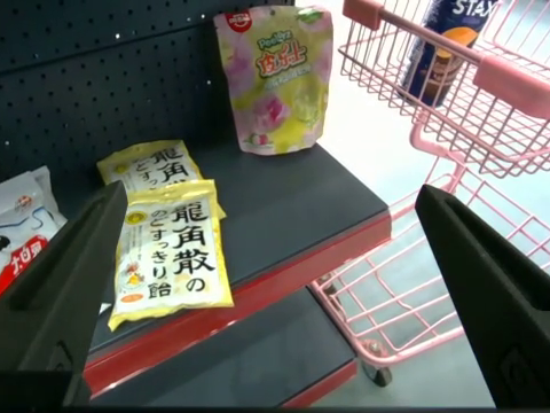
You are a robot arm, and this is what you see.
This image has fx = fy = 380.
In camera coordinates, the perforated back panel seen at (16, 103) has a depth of 17.6 inches.
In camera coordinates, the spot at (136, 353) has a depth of 15.1 inches.
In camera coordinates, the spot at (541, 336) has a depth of 3.1 inches.
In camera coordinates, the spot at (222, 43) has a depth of 19.9 inches.
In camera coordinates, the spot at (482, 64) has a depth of 14.8 inches.
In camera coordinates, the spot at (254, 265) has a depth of 17.7 inches.
